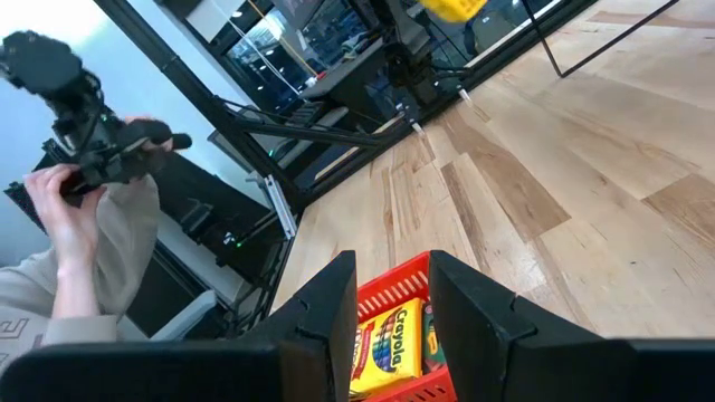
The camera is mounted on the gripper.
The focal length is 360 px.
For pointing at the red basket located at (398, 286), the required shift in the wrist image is down.
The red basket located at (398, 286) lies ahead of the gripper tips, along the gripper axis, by 16.9cm.
